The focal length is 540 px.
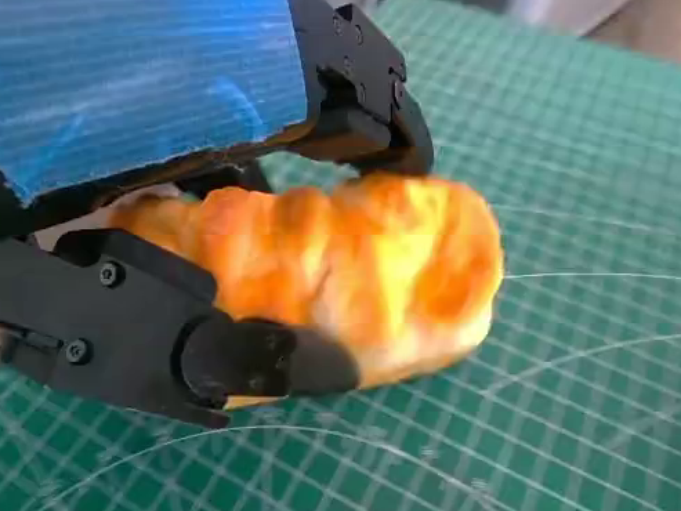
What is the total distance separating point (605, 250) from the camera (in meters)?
0.197

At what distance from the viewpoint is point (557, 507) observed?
138 millimetres

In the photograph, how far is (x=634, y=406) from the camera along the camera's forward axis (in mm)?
158

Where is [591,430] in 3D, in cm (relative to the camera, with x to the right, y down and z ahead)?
(7.1, 4.9, 15.3)

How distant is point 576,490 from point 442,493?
0.036 m

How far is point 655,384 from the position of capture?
0.163 meters

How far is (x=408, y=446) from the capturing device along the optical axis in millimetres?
147

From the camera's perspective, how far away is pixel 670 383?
16.4cm

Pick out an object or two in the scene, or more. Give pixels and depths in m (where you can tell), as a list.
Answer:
- roll [350, 272]
- mat [571, 473]: 0.144 m

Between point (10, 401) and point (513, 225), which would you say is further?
point (513, 225)

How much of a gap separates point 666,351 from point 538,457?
0.060 m

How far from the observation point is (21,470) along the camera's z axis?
135mm

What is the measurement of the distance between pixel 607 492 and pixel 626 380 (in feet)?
0.120

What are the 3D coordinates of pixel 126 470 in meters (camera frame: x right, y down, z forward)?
(-0.056, 0.057, 0.137)

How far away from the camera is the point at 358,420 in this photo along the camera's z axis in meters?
0.151

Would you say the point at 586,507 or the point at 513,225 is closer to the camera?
the point at 586,507

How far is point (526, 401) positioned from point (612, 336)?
4.0cm
